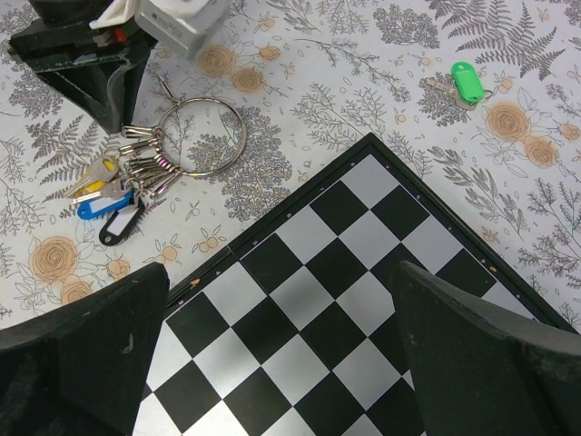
Question: Once the photo is flipped top to bottom, which side of the frame holds the green-headed key located at column 462, row 70, right or left?
Answer: right

Question: Which way should the gripper move sideways to back away from the green-headed key located at column 462, row 70, right or left, from the camera's view?
Answer: left

